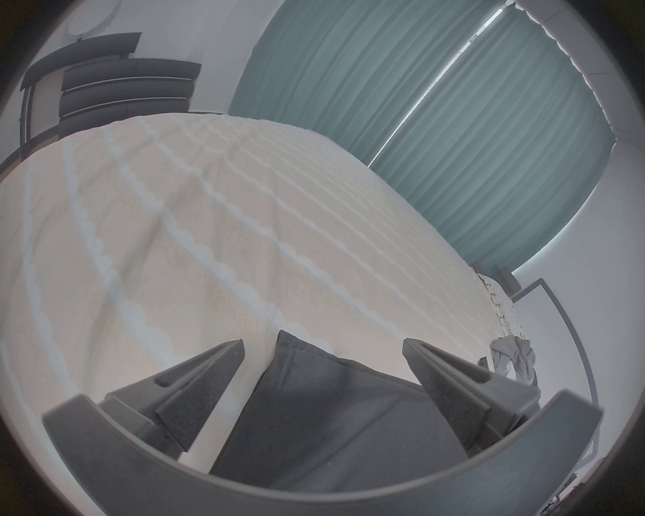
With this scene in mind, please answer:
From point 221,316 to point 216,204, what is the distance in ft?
0.451

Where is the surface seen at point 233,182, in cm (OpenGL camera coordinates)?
(-13.1, 11.3, -23.0)

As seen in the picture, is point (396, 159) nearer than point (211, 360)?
No

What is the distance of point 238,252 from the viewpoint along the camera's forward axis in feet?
0.542

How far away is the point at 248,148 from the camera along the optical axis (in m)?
0.321

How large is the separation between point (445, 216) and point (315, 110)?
55.67 inches

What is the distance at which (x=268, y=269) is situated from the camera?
0.569 feet

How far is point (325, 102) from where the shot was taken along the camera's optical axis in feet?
3.812

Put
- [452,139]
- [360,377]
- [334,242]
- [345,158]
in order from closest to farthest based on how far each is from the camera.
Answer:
[360,377]
[334,242]
[345,158]
[452,139]

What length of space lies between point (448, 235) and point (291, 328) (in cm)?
161.7

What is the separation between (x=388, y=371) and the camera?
172 millimetres

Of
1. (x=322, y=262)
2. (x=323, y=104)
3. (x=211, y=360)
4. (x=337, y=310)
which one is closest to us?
(x=211, y=360)

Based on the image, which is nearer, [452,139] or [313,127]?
[452,139]

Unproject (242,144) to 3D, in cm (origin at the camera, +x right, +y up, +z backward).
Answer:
(-17.4, 25.1, -32.1)

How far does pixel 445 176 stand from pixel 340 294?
56.84 inches

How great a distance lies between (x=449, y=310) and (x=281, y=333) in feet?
1.370

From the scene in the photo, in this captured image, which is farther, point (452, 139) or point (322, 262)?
point (452, 139)

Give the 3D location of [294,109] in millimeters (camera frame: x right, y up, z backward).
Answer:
(-253, 1353, -1278)

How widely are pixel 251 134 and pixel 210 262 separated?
416 millimetres

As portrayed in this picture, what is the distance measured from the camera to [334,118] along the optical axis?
1.211 meters

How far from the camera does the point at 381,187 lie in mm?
779

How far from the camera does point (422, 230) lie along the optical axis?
689 mm

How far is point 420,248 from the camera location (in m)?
0.504
